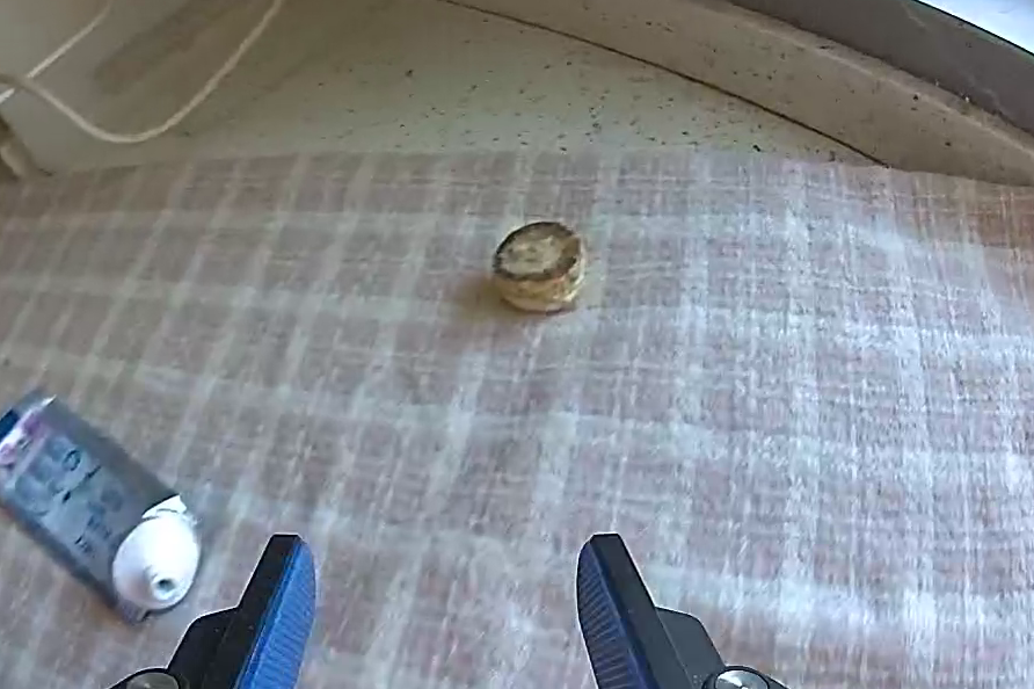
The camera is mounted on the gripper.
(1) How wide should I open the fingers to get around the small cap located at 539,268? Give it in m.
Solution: about 0.035 m
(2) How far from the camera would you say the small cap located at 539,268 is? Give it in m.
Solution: about 0.260 m
